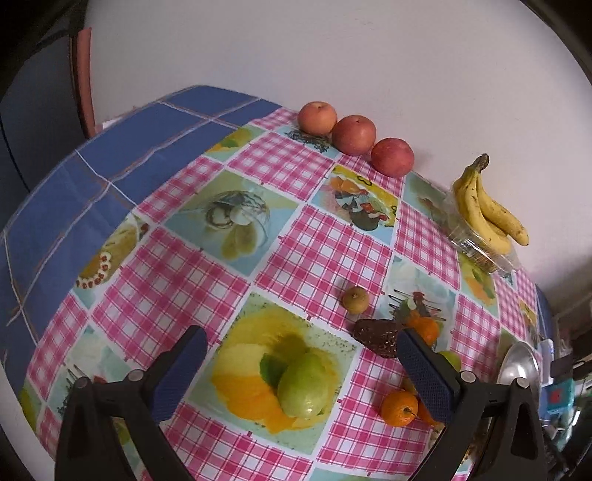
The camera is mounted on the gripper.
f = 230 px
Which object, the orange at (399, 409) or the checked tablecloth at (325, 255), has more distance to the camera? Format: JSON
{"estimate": "checked tablecloth"}
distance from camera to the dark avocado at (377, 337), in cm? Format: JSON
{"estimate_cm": 18.6}
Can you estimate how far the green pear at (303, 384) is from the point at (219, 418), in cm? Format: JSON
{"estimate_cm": 7.7}
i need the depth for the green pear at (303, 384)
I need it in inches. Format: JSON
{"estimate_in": 5.7}
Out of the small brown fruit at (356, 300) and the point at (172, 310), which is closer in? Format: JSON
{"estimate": "point at (172, 310)"}
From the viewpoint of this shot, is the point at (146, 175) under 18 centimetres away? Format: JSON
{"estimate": false}
